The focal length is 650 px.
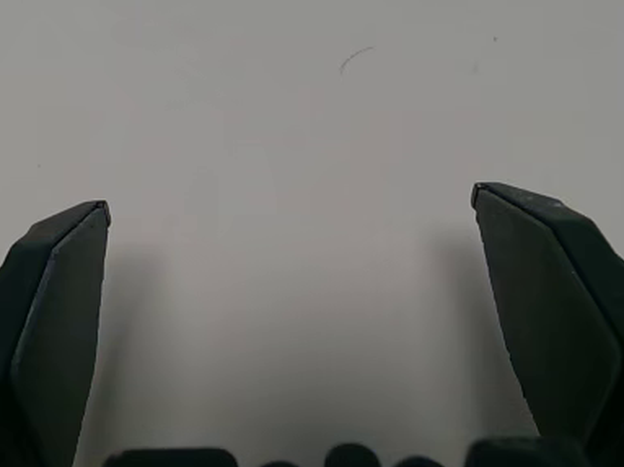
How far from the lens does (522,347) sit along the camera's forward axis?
10.9 cm

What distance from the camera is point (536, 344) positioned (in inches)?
4.10

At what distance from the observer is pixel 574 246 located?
98 millimetres

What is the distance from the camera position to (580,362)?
0.091 meters

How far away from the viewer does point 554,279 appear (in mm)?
98

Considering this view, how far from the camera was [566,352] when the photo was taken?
9.5cm
